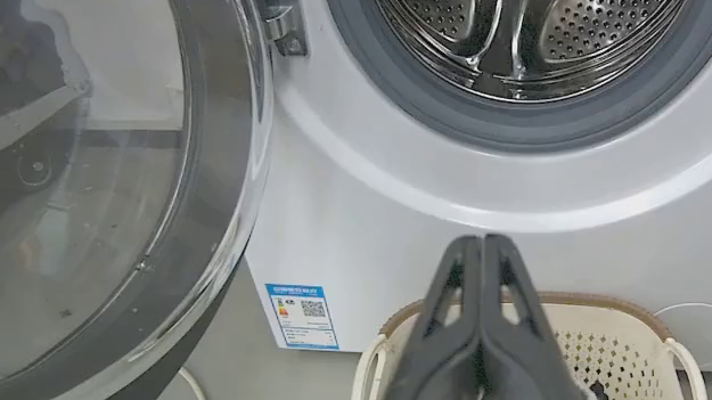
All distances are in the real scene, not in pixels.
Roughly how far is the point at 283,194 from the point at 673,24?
39.9 centimetres

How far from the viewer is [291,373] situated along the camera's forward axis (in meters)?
0.74

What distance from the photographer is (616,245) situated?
51.0 cm

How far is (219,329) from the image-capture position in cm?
83.8

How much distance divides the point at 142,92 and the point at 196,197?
0.07 meters

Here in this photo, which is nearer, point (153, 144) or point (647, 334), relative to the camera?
point (153, 144)

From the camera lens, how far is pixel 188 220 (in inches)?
14.63

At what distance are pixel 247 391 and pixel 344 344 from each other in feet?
0.44

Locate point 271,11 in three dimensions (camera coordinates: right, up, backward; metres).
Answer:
(-0.066, 0.154, -0.492)

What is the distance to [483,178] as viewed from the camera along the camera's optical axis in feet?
1.75

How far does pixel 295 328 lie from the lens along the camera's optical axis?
71.1 cm

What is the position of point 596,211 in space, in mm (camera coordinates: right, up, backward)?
(231, -11, -508)

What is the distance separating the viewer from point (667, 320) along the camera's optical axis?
1.785 ft

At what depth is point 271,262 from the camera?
2.148ft

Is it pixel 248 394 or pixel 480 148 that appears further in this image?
pixel 248 394

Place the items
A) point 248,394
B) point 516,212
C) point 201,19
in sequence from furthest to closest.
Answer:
point 248,394
point 516,212
point 201,19

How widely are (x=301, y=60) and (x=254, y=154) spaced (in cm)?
18.4

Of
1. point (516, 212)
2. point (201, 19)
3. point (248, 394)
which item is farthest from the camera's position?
point (248, 394)

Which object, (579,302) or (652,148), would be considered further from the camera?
(579,302)

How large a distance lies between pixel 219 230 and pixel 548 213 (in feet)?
1.03

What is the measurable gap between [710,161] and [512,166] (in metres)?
0.18

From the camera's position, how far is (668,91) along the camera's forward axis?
16.97 inches

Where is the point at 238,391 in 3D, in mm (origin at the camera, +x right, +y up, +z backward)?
(-142, -240, -739)
